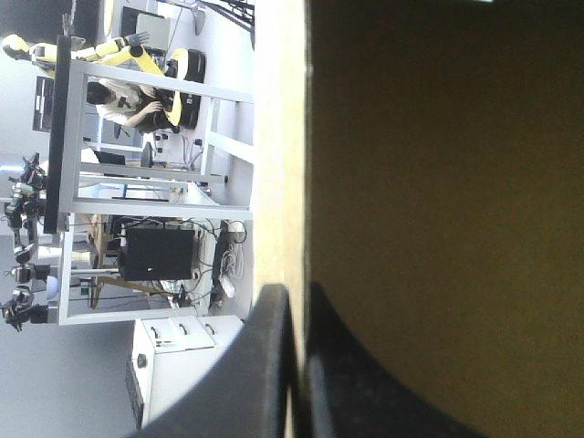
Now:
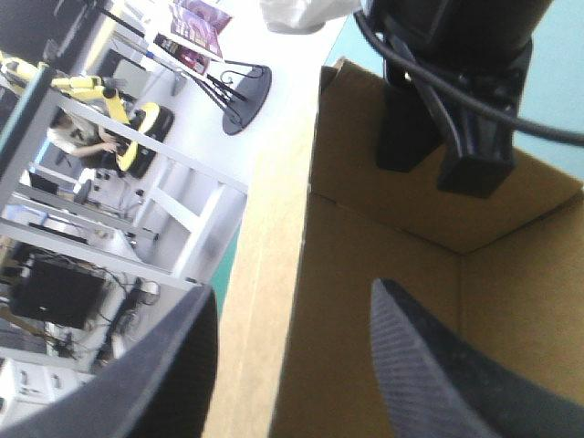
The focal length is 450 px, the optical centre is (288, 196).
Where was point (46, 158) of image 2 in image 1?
[105, 134]
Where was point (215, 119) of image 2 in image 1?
[243, 41]
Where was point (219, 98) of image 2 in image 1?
[240, 18]
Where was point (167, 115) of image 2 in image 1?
[198, 56]
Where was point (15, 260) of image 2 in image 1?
[112, 234]
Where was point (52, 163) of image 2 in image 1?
[112, 138]
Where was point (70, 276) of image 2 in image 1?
[163, 234]
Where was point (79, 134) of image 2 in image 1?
[126, 102]
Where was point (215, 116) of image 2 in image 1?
[242, 39]
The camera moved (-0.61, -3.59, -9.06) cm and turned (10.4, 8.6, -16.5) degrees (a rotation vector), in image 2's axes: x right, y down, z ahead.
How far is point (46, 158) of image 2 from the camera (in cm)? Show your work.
Match in image 1: (105, 134)
Lens distortion: small
Corrected for the turn = (105, 134) rotated by (-10.4, -8.6, 16.5) degrees = (41, 152)
Shift in y = 152 − 158 = -6 px, too small to triangulate
Depth by eye ≈ 464.5 cm
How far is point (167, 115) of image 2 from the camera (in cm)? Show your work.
Match in image 1: (198, 56)
Lens distortion: small
Corrected for the turn = (198, 56) rotated by (-10.4, -8.6, 16.5) degrees = (164, 109)
Shift in y = 109 − 115 = -6 px, too small to triangulate
Depth by eye ≈ 423.3 cm
